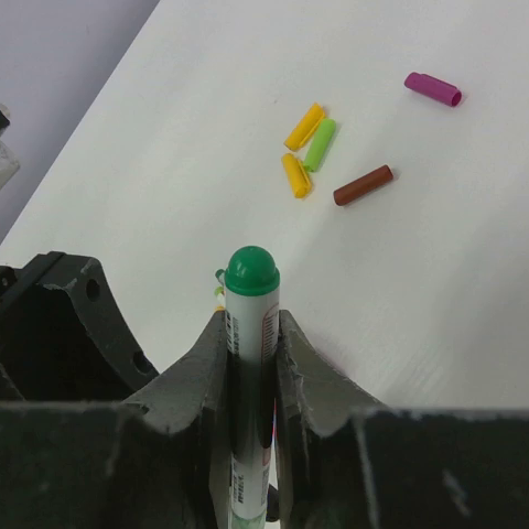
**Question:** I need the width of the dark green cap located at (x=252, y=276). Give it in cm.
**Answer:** 1.2 centimeters

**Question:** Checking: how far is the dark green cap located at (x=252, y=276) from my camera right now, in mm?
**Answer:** 103 millimeters

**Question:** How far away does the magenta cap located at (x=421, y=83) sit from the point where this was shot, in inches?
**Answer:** 12.7 inches

